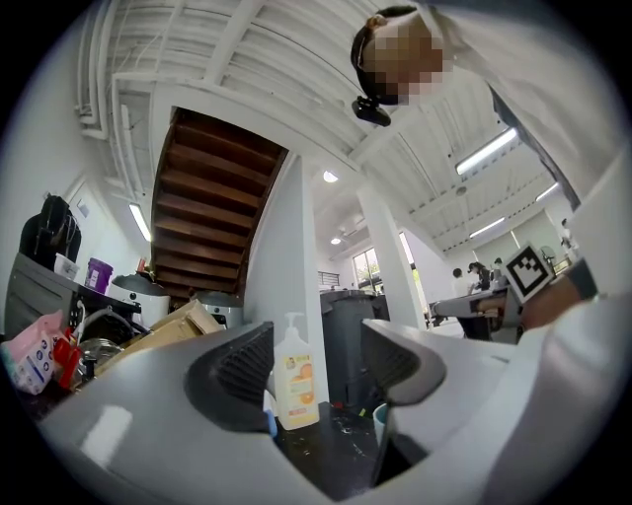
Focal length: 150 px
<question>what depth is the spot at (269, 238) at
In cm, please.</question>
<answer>152.1</answer>
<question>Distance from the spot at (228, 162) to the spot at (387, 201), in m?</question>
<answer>2.129</answer>
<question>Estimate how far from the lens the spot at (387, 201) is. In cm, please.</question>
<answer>206.1</answer>
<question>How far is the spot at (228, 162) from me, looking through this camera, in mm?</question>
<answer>1249</answer>
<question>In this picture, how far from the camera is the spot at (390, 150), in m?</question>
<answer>1.491</answer>
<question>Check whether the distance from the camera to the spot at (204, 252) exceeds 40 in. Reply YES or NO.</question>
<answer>YES</answer>
